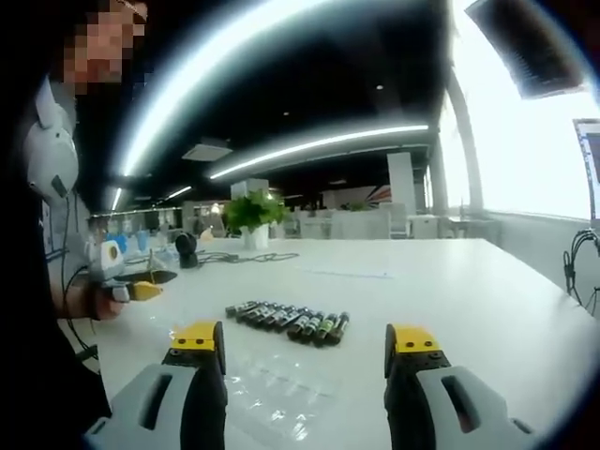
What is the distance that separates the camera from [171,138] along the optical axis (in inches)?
110.55

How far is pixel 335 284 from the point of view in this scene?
0.46m

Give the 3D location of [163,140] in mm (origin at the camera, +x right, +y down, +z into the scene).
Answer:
(-2846, -1755, 2764)

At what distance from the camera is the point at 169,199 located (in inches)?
203.00

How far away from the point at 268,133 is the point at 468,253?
3.84m

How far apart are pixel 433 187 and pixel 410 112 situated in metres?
2.03

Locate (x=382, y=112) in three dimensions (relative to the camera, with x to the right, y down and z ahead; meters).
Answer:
(1.325, -2.190, 3.017)

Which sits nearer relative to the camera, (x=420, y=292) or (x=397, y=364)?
(x=397, y=364)

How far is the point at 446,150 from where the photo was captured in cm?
281.0

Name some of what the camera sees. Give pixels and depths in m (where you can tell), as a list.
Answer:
- clear plastic box (274,390)
- white table (487,309)
- bottles (289,321): 0.281 m

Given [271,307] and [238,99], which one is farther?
[238,99]

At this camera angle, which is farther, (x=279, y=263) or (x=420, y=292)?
(x=279, y=263)

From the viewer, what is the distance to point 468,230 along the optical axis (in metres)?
1.28

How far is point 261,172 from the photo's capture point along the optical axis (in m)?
5.42

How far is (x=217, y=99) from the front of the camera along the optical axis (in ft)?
7.36

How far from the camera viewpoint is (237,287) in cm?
47.2

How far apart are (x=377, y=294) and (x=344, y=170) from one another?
16.925ft

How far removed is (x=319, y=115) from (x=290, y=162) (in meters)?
1.91
